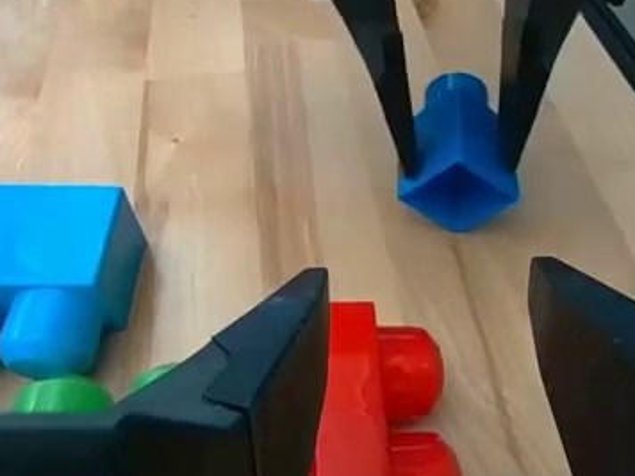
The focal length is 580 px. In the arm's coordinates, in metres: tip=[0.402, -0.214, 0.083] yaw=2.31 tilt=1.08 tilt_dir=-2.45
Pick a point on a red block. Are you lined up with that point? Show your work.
Red block: pixel (384, 396)
Spot straight below the gripper: (387, 405)
Gap right in the image ≈ 0.000 m
Gap up in the image ≈ 0.006 m
Image right, in the arm's axes = (cos(yaw), sin(yaw)) = (cos(2.31), sin(2.31)) = (-0.674, 0.739)
Image up, in the arm's axes = (-sin(yaw), cos(yaw)) = (-0.739, -0.674)
Move = gap right × image right + gap up × image up = 0.000 × (-0.674, 0.739) + 0.006 × (-0.739, -0.674) = (-0.004, -0.004) m
Goal = tip + move = (0.402, -0.214) + (-0.004, -0.004) = (0.398, -0.218) m
Length of the move = √((-0.004)² + (-0.004)²) = 0.006 m
Lined up (within 0.02 m)? 0.006 < 0.02, so yes
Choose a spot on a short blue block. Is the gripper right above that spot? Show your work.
Short blue block: pixel (459, 157)
Spot straight below the gripper: (387, 405)
Gap right in the image ≈ 0.027 m
Gap up in the image ≈ 0.084 m
Image right, in the arm's axes = (cos(yaw), sin(yaw)) = (cos(2.31), sin(2.31)) = (-0.674, 0.739)
Image up, in the arm's axes = (-sin(yaw), cos(yaw)) = (-0.739, -0.674)
Move = gap right × image right + gap up × image up = 0.027 × (-0.674, 0.739) + 0.084 × (-0.739, -0.674) = (-0.080, -0.037) m
Goal = tip + move = (0.402, -0.214) + (-0.080, -0.037) = (0.322, -0.251) m
Length of the move = √((-0.080)² + (-0.037)²) = 0.088 m
Lined up (within 0.02 m)? 0.088 ≥ 0.02, so no
